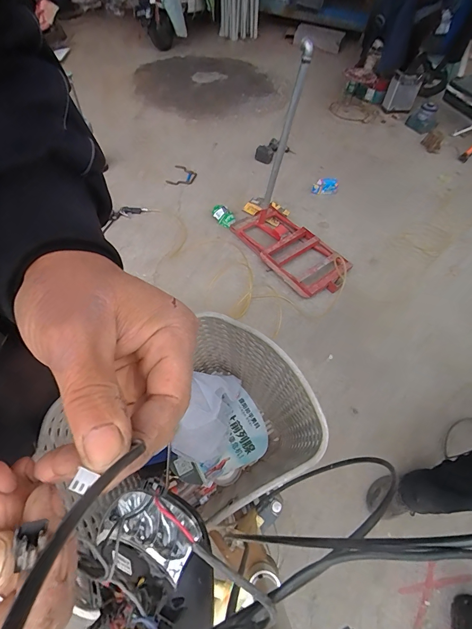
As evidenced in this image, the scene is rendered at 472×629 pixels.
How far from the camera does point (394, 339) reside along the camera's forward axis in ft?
4.802

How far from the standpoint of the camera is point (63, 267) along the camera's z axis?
6.46 inches

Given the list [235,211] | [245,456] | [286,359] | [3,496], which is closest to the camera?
[3,496]

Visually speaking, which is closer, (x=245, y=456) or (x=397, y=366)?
(x=245, y=456)

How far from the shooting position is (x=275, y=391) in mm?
605

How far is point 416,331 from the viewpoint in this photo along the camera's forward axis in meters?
1.513

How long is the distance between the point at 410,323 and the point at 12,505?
1.660 meters

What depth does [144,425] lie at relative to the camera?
144 mm

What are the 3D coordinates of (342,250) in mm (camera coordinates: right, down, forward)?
(584, -349, 1819)

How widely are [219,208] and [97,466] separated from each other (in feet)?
5.702

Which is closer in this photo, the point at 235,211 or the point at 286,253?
the point at 286,253

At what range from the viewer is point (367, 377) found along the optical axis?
1.337 m

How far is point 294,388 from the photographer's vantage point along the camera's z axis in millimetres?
571

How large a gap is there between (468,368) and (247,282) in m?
1.002

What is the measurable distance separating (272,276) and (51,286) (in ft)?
4.898

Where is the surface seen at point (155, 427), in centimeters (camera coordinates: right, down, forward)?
(-3.5, 4.9, 14.4)

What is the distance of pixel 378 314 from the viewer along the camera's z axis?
1521 millimetres

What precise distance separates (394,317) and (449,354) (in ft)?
0.876

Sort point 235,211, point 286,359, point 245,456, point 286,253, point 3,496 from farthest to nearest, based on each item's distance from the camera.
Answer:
point 235,211, point 286,253, point 245,456, point 286,359, point 3,496

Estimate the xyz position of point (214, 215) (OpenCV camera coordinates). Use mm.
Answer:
(-115, -530, 1774)

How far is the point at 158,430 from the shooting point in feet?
0.471

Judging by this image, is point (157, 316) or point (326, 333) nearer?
point (157, 316)

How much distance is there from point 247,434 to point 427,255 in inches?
64.40
